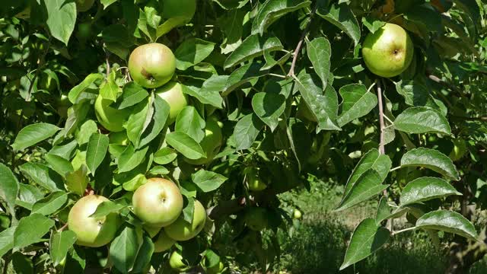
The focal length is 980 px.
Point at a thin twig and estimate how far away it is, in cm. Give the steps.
Position in the image: (381, 119)
Edge pixels: (379, 81), (383, 154)
Apparent size = sqrt((383 - 379)**2 + (154 - 81)**2) = 73 px
Real size ~ 10.3 cm
Distance from the camera = focal length * real size / apparent size = 980 * 10.3 / 73 = 138.3 cm
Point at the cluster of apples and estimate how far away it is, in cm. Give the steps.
Position in the image: (147, 208)
Edge pixels: (68, 222), (205, 211)
Apparent size = sqrt((205 - 68)**2 + (222 - 211)**2) = 137 px
Real size ~ 20.1 cm
Distance from the camera = focal length * real size / apparent size = 980 * 20.1 / 137 = 143.8 cm
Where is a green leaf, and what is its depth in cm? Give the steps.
Position in the image: (447, 223)
Edge pixels: (419, 218), (476, 231)
Apparent size = sqrt((476 - 419)**2 + (231 - 218)**2) = 58 px
Real size ~ 7.6 cm
Distance from the camera = focal length * real size / apparent size = 980 * 7.6 / 58 = 128.4 cm
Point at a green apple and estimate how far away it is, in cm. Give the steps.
Position in the image: (388, 50)
Edge pixels: (374, 73), (402, 27)
Apparent size = sqrt((402 - 374)**2 + (73 - 27)**2) = 54 px
Real size ~ 8.1 cm
Distance from the camera = focal length * real size / apparent size = 980 * 8.1 / 54 = 147.0 cm
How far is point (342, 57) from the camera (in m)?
1.558
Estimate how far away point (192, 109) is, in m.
1.483
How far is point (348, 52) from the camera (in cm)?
160.0
